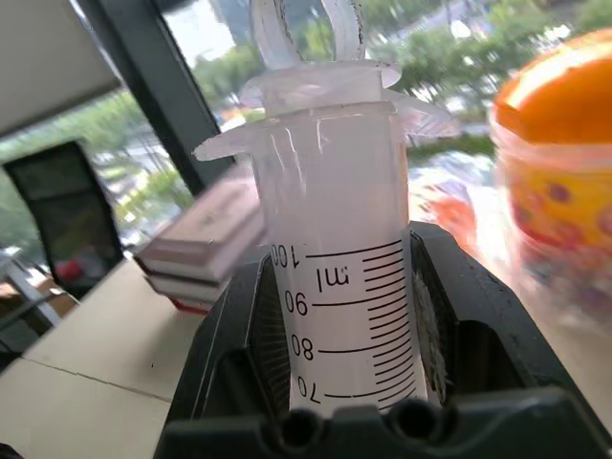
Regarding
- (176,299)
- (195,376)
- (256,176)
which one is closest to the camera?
(195,376)

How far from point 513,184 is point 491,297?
10.68 inches

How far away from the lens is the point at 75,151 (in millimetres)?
931

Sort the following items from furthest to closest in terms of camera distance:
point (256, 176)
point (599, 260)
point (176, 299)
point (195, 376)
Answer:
1. point (176, 299)
2. point (599, 260)
3. point (256, 176)
4. point (195, 376)

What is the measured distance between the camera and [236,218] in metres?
0.48

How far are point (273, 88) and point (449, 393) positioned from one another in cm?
6.5

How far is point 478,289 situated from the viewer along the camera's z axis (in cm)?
6.7

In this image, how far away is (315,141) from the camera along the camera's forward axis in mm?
75

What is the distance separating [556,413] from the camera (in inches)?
1.83

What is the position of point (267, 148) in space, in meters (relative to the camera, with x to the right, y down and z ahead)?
(-0.007, -0.017, 0.079)

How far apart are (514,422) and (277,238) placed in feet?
0.17

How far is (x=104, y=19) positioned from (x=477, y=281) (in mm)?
1029

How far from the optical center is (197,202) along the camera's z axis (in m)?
0.54

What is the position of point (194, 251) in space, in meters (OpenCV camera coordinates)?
(-0.120, 0.026, 0.429)

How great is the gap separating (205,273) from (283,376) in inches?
15.08

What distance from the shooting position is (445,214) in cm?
41.9

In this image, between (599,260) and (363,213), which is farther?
(599,260)

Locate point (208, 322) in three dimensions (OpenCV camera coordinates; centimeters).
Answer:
(-1.7, 1.8, 7.1)

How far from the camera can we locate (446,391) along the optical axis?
0.07m

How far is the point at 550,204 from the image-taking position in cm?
27.3

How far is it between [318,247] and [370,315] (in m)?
0.02

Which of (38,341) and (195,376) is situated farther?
(38,341)

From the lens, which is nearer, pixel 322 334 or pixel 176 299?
pixel 322 334
